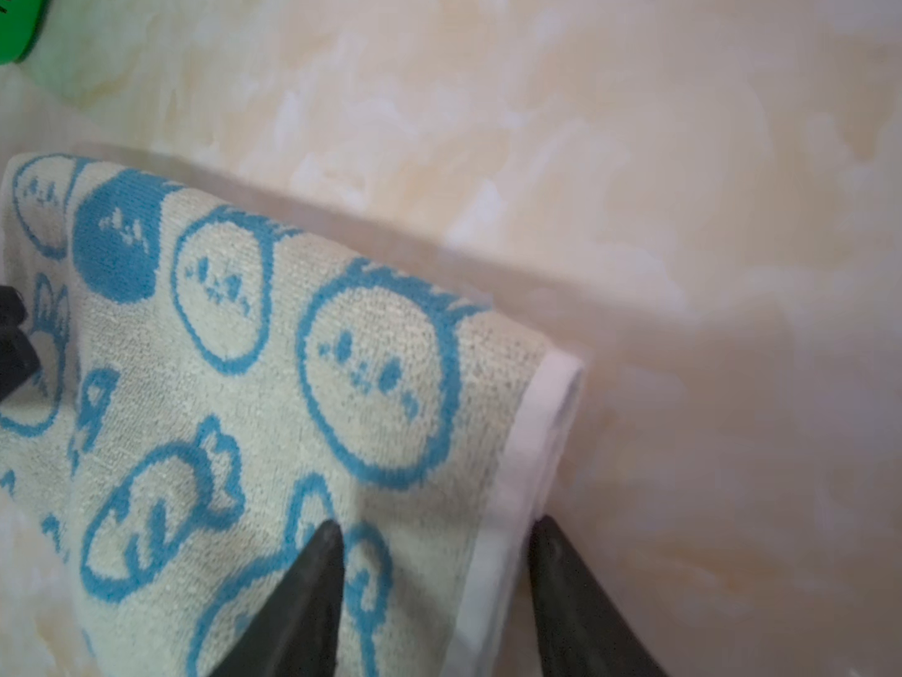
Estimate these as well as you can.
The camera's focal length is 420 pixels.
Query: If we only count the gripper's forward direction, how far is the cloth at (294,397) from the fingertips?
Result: ~2.7 cm
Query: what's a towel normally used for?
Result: It's normally used for drying or wiping things.
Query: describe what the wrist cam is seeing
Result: A folded cream towel with blue cartoon faces lies on a beige marbled surface, with dark gripper fingers at the bottom and left edges and a bit of something green in the top left corner.
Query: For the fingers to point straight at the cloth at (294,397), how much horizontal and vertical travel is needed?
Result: left: 3.6 cm and up: 1.8 cm
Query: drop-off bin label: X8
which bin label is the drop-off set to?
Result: The drop-off bin label is X8.
